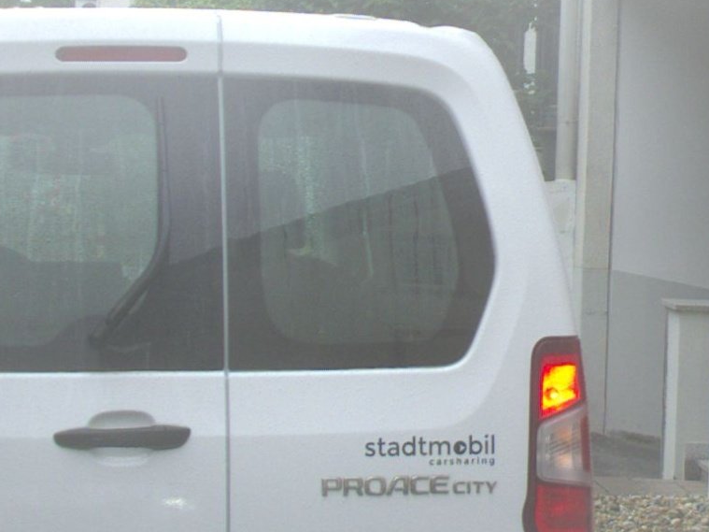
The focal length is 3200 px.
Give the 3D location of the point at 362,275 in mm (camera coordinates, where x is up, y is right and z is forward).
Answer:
(-16, 16, 5918)

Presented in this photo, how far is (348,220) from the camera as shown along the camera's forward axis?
588 cm

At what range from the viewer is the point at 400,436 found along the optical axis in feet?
19.1

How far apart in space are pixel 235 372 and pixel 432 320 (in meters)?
0.38

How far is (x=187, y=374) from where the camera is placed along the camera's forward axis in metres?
5.76

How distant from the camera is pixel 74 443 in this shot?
5.74 metres

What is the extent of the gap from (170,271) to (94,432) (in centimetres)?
32

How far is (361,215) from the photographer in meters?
5.90

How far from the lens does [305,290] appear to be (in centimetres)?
583

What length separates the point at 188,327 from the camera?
5783 millimetres

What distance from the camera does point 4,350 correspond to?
19.0 feet

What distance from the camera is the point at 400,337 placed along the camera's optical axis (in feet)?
19.2

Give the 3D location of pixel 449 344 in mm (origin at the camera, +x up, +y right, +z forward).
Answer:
(-143, 175, 5858)

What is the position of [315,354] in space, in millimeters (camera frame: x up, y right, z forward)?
(-163, -73, 5936)
